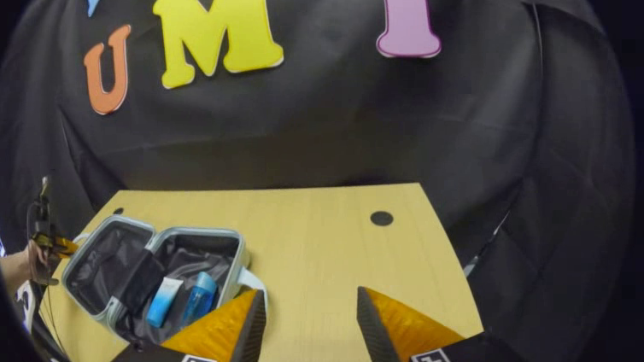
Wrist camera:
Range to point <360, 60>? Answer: 620 mm
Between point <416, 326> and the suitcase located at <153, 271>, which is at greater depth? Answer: The suitcase located at <153, 271>
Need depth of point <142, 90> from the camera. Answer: 663 mm
